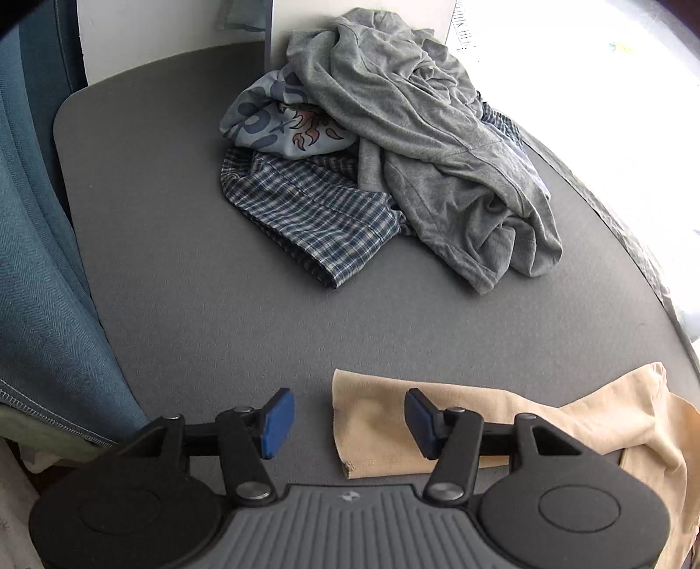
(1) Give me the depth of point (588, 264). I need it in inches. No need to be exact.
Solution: 16
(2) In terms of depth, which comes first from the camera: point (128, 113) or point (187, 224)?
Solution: point (187, 224)
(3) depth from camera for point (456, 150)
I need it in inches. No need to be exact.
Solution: 12
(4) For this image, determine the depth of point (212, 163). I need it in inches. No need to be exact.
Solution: 13
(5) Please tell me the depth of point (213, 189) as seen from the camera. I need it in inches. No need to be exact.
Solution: 12
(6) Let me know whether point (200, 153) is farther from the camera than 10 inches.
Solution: yep
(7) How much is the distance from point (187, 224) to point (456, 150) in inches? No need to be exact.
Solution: 11
